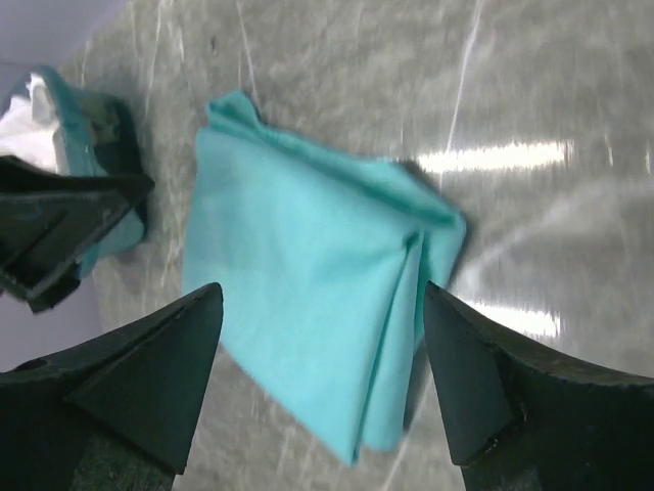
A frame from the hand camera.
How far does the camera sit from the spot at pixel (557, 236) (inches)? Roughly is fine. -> roughly 7 in
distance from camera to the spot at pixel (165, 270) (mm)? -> roughly 506 mm
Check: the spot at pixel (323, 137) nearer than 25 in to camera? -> yep
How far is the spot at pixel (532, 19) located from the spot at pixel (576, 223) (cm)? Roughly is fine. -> roughly 9 cm
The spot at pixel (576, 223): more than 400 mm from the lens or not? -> nope
